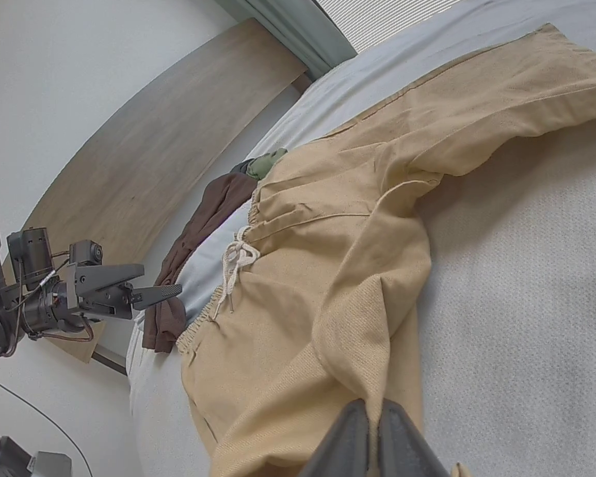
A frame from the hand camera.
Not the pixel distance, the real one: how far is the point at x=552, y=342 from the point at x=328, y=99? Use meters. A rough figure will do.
Around 0.71 meters.
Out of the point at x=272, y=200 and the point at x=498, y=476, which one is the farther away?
The more distant is the point at x=272, y=200.
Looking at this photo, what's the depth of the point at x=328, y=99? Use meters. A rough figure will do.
Its depth is about 0.65 meters.
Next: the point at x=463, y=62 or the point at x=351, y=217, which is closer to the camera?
The point at x=351, y=217, by the look of it.
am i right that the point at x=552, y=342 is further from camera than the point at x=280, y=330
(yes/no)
No
